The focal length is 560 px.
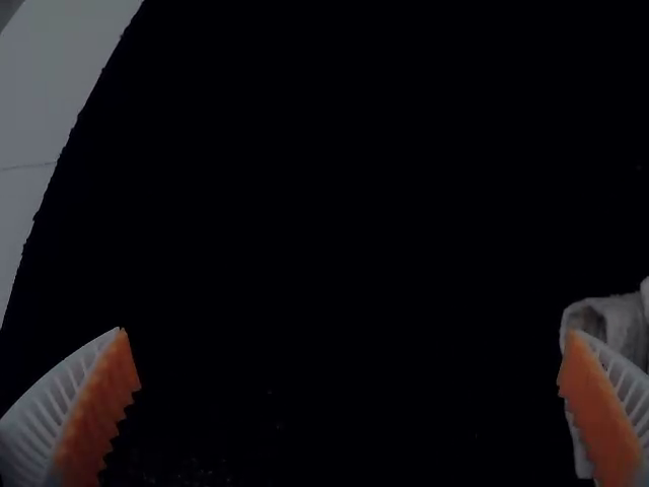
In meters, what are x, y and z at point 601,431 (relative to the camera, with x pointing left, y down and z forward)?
(-0.048, 0.035, 0.094)

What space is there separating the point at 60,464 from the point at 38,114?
337mm

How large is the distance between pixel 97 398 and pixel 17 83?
14.87 inches

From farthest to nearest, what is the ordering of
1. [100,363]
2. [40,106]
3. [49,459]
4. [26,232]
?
1. [40,106]
2. [26,232]
3. [100,363]
4. [49,459]

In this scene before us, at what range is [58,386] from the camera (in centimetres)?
9.6

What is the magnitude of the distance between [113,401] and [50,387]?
0.017m

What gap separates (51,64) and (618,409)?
17.19 inches

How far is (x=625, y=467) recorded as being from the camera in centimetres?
8.2

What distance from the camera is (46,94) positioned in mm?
341

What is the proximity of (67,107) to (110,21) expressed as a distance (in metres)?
0.096

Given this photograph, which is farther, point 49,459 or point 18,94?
point 18,94

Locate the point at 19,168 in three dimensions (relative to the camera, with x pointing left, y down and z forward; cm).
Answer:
(22.6, -5.7, 30.9)

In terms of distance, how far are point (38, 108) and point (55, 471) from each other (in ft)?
1.135

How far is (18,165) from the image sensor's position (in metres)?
0.310

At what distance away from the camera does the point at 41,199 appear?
0.971 ft

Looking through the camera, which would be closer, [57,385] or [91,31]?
[57,385]

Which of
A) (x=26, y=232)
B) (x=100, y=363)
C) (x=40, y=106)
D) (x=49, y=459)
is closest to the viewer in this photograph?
(x=49, y=459)

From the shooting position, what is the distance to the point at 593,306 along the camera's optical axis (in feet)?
0.627

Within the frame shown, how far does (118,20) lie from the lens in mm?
373

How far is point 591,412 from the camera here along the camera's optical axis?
9.9cm

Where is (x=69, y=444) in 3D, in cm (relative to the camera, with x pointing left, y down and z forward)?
(5.3, 3.6, 8.6)

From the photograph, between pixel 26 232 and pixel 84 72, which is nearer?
pixel 26 232

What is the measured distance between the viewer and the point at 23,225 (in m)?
0.288
